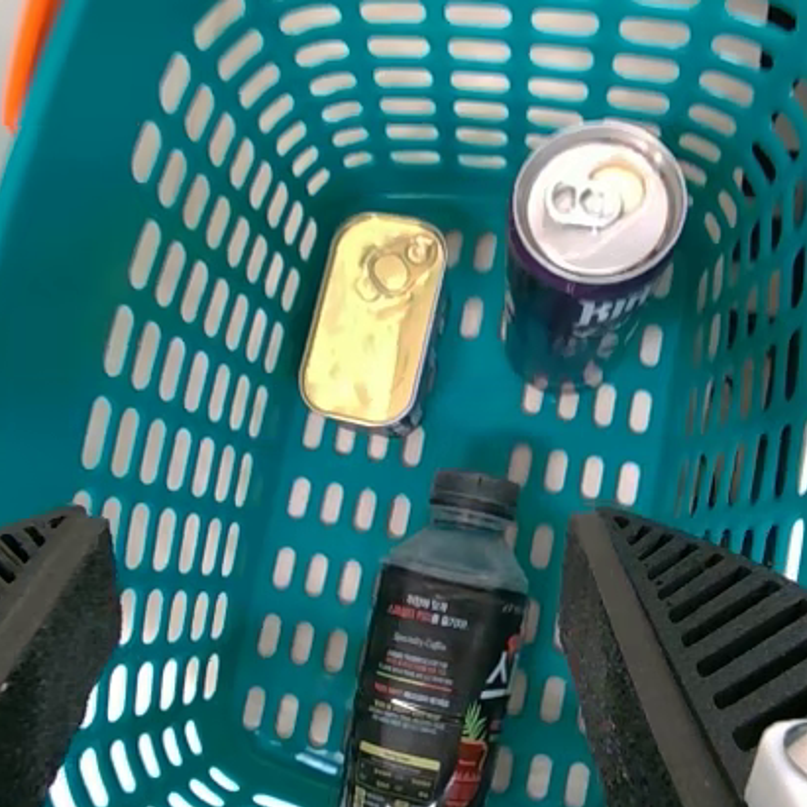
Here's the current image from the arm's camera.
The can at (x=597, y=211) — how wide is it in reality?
2.0 inches
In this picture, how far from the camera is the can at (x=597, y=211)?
9.6 inches
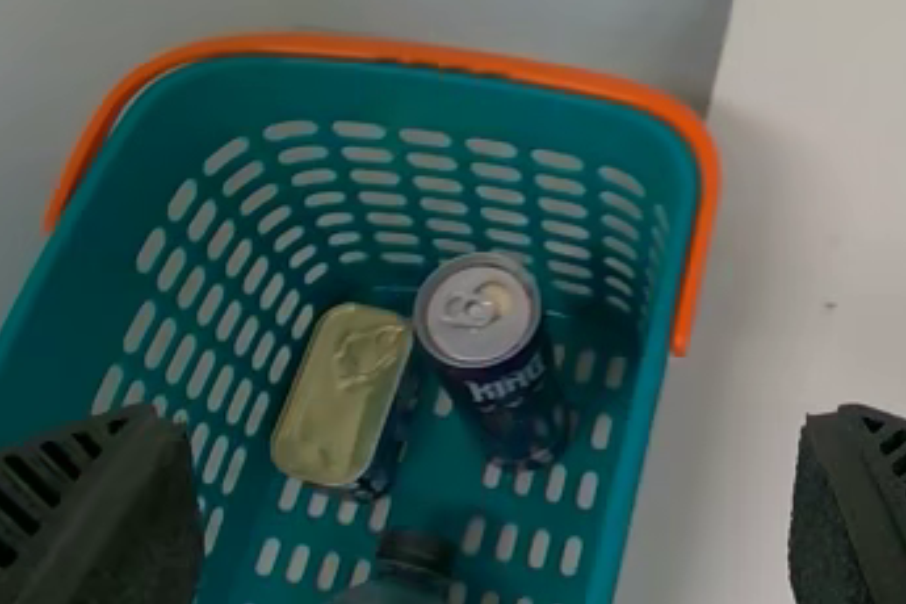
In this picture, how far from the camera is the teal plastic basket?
20.6 inches
